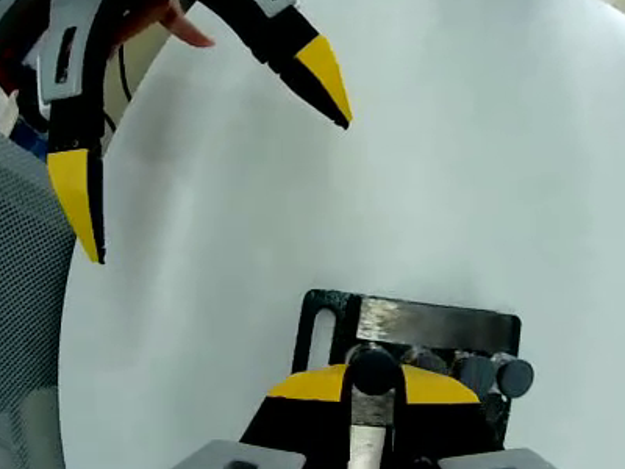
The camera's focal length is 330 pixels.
The distance from the camera to the near-end rubber stopper seen at (x=374, y=369) is 4.7 in.
Of the two, the spot at (x=383, y=118) and the spot at (x=232, y=418), the farther is the spot at (x=383, y=118).
The distance from the camera to the spot at (x=367, y=93) is 8.9 in.
Looking through the camera, the spot at (x=144, y=429) is about 6.8 in away.
The distance between the camera and the spot at (x=499, y=204) comes out to 7.9 in.
Judging by eye, the spot at (x=147, y=366) is 7.2 in from the camera.
The distance between the camera and the spot at (x=263, y=372) comes out to 7.1 in.
A string stretched from the near-end rubber stopper seen at (x=374, y=369) to the spot at (x=367, y=93) would measure 7.5 in.
